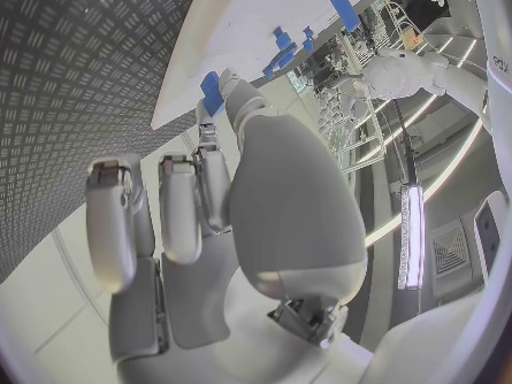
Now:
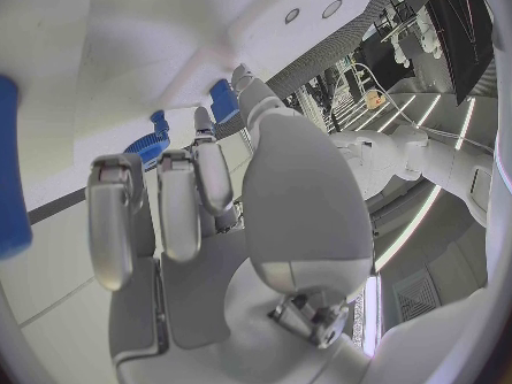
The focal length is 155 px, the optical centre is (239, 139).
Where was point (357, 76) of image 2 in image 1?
[392, 14]
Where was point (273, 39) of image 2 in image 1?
out of view
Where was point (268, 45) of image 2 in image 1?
out of view
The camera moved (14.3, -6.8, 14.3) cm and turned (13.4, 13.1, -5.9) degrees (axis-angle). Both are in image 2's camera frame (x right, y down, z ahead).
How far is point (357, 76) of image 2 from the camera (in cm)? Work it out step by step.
Same point in image 1: (392, 14)
Lens distortion: too large to triangulate
Depth by eye ≈ 325.7 cm
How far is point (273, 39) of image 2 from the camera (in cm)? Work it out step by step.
Same point in image 1: out of view, so can't triangulate
Depth by eye ≈ 11.9 cm
